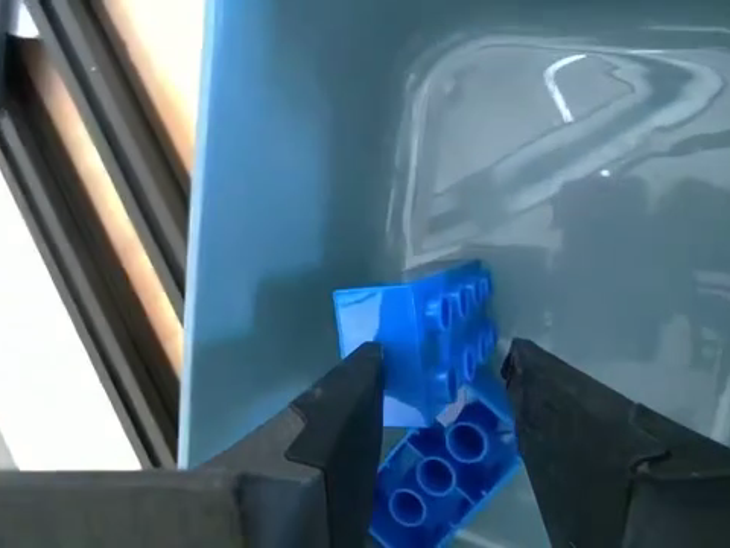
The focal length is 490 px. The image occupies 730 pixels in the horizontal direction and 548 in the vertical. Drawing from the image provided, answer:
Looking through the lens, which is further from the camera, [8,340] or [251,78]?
[8,340]

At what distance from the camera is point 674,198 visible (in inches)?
5.30

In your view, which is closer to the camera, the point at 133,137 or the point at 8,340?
the point at 133,137

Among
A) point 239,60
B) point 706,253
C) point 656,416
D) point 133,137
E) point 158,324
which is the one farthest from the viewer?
point 158,324

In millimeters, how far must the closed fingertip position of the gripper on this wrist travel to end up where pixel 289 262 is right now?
53

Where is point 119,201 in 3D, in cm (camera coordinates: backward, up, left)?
(-22.5, 3.2, 10.7)

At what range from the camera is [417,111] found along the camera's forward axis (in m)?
0.160

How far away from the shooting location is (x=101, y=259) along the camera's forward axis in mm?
228

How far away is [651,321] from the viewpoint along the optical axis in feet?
0.462

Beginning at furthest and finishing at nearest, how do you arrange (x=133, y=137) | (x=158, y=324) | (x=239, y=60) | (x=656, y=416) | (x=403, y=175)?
1. (x=158, y=324)
2. (x=133, y=137)
3. (x=403, y=175)
4. (x=239, y=60)
5. (x=656, y=416)

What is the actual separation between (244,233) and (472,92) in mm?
86

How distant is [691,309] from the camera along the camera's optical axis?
0.136 meters

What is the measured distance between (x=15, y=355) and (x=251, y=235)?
22.0cm

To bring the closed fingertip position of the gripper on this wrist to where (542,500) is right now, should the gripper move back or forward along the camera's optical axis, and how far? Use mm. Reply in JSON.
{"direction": "back", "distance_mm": 25}

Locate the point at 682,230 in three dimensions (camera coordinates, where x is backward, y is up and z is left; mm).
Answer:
(-135, 12, -91)

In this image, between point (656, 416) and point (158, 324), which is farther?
point (158, 324)

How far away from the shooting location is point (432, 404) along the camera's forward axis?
10.1 centimetres

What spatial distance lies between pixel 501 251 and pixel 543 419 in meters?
0.083

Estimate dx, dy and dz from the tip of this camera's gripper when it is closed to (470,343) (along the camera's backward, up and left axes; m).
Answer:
(-0.019, 0.002, -0.009)

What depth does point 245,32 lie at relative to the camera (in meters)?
0.105

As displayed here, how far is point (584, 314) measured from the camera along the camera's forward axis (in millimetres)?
148

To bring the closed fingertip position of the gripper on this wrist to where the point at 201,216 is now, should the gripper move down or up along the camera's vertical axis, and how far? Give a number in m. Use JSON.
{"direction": "up", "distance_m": 0.032}

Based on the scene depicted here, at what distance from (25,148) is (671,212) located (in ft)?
0.825

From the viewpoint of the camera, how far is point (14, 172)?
0.739ft

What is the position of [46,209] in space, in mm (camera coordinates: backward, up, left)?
(-222, 28, 137)

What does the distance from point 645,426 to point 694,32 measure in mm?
121

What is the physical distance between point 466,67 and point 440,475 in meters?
0.122
